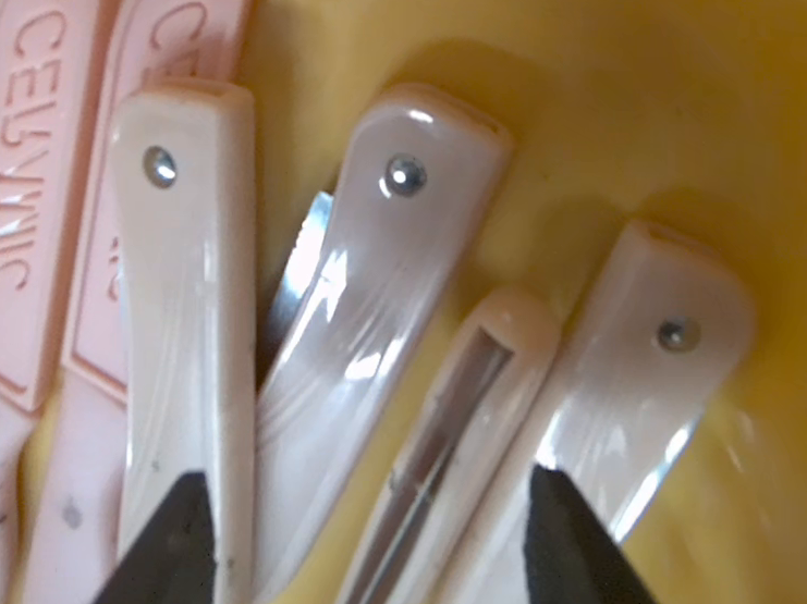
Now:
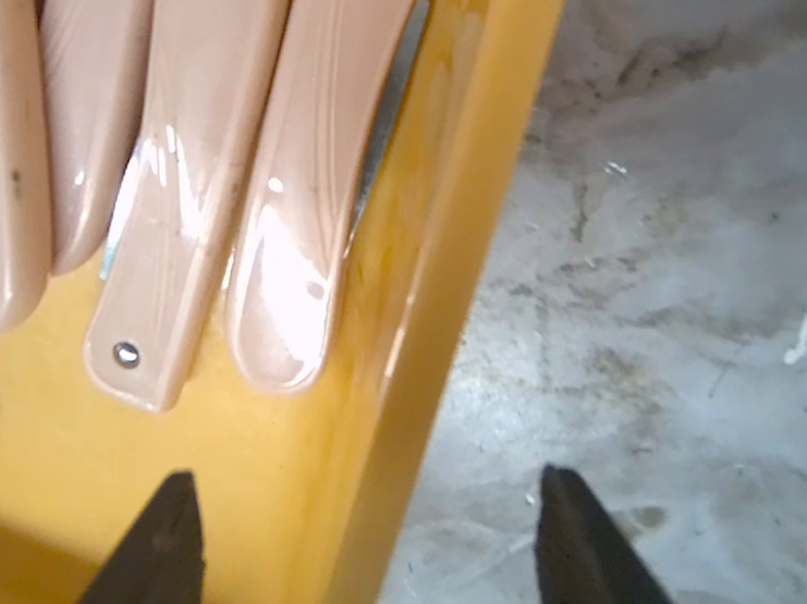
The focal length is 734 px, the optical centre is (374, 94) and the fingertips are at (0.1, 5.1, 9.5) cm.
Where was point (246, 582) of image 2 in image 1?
out of view
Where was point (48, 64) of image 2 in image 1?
[264, 431]
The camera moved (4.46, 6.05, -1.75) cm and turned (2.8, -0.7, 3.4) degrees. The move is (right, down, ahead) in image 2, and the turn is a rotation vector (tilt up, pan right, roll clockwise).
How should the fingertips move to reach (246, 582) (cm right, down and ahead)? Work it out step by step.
Match in image 1: out of view, so can't triangulate
Depth by eye ≈ 16.3 cm
Right of the camera ≈ -2.8 cm
Down from the camera ≈ 10.1 cm
From the fingertips = (right, down, depth) − fingertips = (-2.8, 10.1, 16.3) − (0.1, 5.1, 9.5) = (-2.9, 5.0, 6.8) cm
Is that point where the fingertips would close? no
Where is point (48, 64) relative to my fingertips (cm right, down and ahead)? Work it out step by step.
Match in image 1: (264, 431)
Lens distortion: small
With the camera's turn undone = (264, 431) rotated by (-2.8, 0.7, -3.4) degrees = (292, 481)
Parallax in y = 481 − 64 = 417 px
Pixels from centre = 481 − 94 = 387 px
Depth = (focal length × move down − pixels from centre × move ahead) / parallax = (734 × 6.05 − 387 × (-1.75)) / 417 = (4440.7 − (-677.25)) / 417 = 5117.95 / 417 = 12.3 cm
Right of the camera = (x − centre x) × depth / focal length = (48 − 374) × 12.3 / 734 = -5.5 cm
Down from the camera = (y − centre y) × depth / focal length = (64 − 94) × 12.3 / 734 = -0.5 cm
From the fingertips = (right, down, depth) − fingertips = (-5.5, -0.5, 12.3) − (0.1, 5.1, 9.5) = (-5.6, -5.6, 2.8) cm
Is that point where the fingertips would close? no
